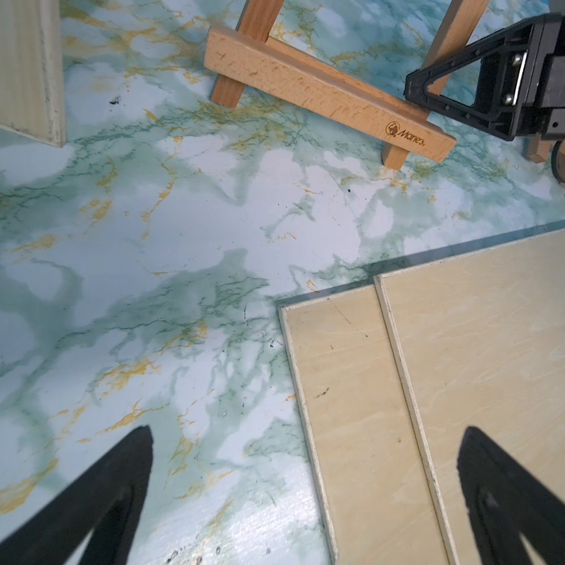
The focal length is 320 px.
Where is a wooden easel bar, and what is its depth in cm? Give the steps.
Location: (314, 87)
Opposite edges: (207, 42), (454, 143)
Apparent size = sqrt((454 - 207)^2 + (143 - 42)^2) = 267 px
Real size: about 19.9 cm
Distance = focal length * real size / apparent size = 320 * 19.9 / 267 = 23.9 cm
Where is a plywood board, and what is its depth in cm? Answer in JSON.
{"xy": [380, 516], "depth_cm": 21.6}
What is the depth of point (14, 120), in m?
0.13
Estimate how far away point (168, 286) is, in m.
0.20
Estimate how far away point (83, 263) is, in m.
0.18
